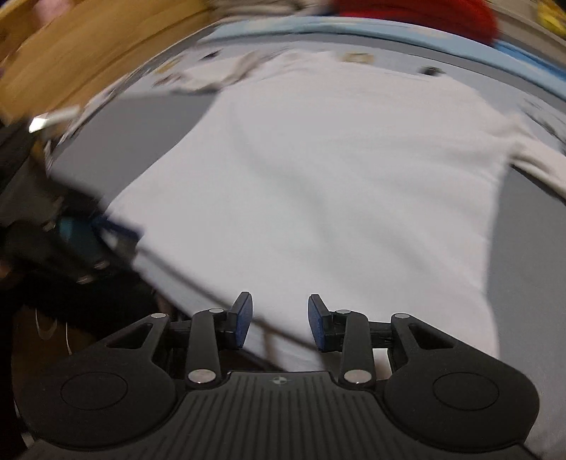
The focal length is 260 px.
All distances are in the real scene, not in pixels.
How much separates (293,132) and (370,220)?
18.5 cm

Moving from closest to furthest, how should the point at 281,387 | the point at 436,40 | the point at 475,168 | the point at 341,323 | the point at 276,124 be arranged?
the point at 281,387 < the point at 341,323 < the point at 475,168 < the point at 276,124 < the point at 436,40

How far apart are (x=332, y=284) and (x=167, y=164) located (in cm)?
32.2

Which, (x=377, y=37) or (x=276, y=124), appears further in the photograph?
(x=377, y=37)

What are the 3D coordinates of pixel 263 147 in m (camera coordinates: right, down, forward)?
(-0.025, -0.126, 0.358)

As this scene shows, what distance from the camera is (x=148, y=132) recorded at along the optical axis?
48.1 centimetres

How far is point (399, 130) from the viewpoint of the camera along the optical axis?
32.8 centimetres

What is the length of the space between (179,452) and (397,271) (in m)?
0.23

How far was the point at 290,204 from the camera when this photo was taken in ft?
0.95

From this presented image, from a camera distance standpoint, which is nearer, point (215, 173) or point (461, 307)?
point (461, 307)

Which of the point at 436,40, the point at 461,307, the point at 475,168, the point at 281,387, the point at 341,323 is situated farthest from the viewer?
the point at 436,40

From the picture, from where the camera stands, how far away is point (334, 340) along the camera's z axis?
0.10 metres

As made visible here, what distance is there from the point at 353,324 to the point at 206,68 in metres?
0.69

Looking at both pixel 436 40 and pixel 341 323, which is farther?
pixel 436 40

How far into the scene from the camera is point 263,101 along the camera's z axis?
0.44 meters

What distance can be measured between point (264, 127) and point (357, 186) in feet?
0.63

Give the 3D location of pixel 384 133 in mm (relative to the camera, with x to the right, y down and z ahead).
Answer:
(143, -143, 328)

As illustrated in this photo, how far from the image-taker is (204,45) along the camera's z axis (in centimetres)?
76.6

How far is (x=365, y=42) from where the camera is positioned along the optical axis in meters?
0.55

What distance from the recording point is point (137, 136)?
19.28 inches

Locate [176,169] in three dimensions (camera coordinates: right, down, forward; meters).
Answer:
(-0.161, -0.105, 0.378)

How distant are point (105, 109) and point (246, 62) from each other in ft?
1.74

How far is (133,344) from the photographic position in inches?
2.88
